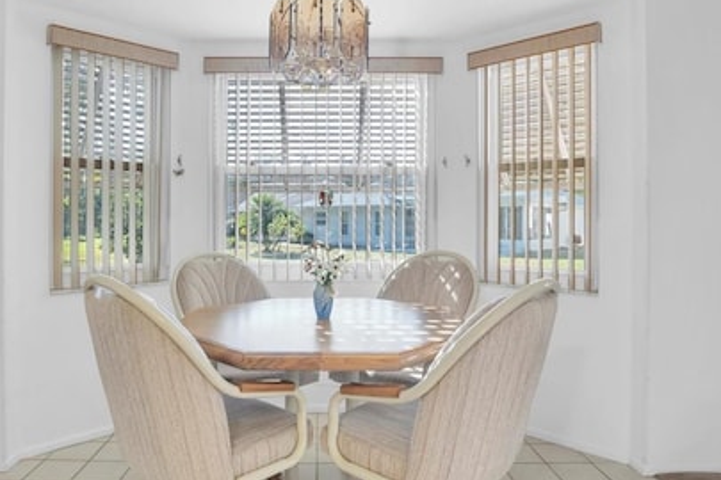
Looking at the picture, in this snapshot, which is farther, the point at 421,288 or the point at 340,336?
the point at 421,288

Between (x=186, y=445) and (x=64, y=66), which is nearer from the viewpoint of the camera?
(x=186, y=445)

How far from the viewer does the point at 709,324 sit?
2.96 meters

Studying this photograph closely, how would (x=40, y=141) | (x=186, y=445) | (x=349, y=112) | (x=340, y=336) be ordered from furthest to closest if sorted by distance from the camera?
(x=349, y=112)
(x=40, y=141)
(x=340, y=336)
(x=186, y=445)

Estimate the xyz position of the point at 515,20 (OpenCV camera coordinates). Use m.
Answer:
(0.83, -1.19, 3.30)

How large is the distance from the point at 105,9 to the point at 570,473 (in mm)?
3196

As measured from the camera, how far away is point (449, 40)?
360 centimetres

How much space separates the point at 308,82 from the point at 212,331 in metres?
0.98

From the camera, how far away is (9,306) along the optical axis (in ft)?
8.98

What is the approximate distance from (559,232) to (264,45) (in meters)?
2.01

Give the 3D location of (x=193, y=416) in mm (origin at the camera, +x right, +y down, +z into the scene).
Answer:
(-474, 497, 1702)

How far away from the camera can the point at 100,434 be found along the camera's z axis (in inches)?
126

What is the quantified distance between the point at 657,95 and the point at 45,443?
11.1 feet

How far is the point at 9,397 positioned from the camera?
2759mm

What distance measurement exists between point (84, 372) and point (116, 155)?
3.87ft

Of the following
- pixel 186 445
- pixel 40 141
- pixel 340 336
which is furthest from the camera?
pixel 40 141

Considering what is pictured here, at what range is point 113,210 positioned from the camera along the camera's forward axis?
128 inches

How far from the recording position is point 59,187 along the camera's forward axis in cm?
301

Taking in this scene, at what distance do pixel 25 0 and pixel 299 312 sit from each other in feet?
6.55

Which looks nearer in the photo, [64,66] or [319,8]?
[319,8]

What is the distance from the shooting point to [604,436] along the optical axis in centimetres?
314

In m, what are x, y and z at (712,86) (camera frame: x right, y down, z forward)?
(1.61, -0.71, 2.89)

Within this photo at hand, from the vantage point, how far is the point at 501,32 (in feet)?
11.3
